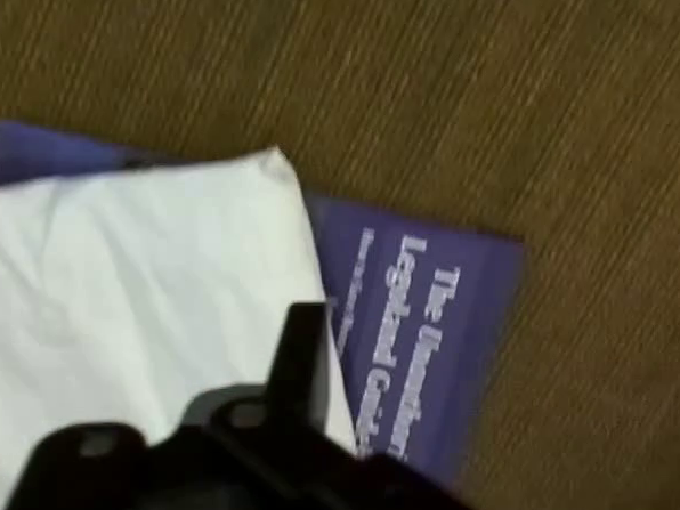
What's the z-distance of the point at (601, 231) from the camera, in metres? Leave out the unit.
0.355
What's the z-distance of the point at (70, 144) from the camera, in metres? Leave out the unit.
0.366
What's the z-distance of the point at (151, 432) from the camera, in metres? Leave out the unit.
0.370
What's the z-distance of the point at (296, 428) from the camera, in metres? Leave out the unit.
0.115
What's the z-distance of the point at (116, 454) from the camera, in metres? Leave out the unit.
0.107
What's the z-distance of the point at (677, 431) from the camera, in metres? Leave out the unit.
0.383
